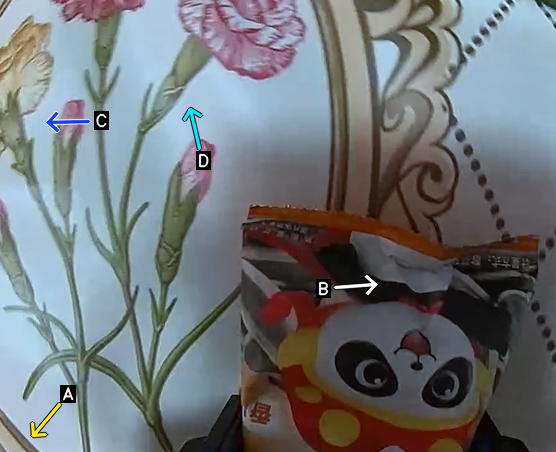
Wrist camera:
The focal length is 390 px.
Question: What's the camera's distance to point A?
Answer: 11.6 centimeters from the camera.

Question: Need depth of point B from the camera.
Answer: That's 8.4 centimeters.

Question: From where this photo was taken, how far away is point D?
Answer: 12.6 centimeters, roughly.

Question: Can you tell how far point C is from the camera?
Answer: Looks like 12.5 centimeters.

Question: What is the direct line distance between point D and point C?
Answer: Around 5.8 centimeters, point to point.

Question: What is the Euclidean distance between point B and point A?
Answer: Estimated: 14.4 centimeters.

